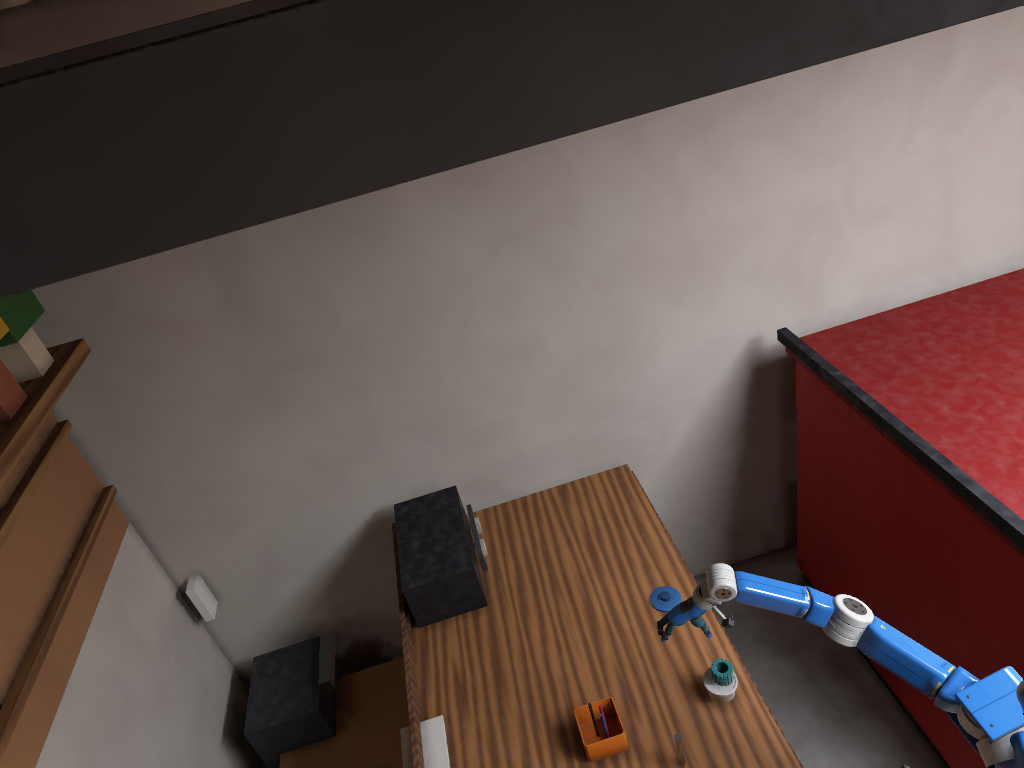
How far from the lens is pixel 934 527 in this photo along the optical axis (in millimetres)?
2358

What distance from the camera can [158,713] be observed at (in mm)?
2732

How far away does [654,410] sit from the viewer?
3211 mm

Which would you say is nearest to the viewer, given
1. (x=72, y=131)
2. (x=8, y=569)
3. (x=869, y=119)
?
(x=72, y=131)

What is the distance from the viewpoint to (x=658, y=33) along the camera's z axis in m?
0.603

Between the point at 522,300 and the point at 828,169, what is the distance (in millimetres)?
1307

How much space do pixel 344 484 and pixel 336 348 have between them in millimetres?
660

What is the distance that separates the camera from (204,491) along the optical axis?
9.659 ft

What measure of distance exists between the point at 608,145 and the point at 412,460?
4.975 ft

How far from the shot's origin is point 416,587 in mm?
2635

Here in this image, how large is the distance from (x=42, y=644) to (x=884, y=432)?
2.677m

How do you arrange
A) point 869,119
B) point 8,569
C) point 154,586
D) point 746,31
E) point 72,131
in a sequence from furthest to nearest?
point 154,586, point 869,119, point 8,569, point 746,31, point 72,131

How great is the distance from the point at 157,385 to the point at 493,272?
1.337 metres

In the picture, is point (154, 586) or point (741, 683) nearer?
point (741, 683)

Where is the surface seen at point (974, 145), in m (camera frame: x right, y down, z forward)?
(1.869, -0.964, 2.867)

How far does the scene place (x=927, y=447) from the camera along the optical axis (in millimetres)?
2218

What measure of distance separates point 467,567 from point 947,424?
1.728 m

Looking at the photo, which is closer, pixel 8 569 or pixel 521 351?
pixel 8 569

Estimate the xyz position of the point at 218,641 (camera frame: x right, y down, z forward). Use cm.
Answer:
(-139.5, 122.4, 337.2)

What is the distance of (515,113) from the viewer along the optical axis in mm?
612

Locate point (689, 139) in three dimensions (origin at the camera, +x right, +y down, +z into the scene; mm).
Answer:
(654, -901, 2614)

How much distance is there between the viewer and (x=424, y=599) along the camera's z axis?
2675 mm

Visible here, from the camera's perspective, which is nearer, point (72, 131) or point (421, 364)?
point (72, 131)
